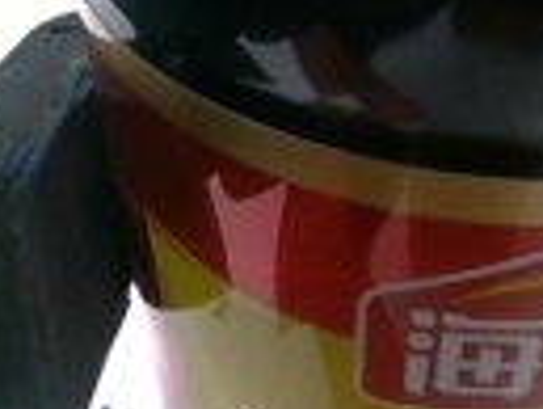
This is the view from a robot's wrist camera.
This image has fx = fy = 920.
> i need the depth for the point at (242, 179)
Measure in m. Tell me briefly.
Somewhere near 0.071 m.
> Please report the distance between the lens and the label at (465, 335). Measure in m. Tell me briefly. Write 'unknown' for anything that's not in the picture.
Maybe 0.074 m.
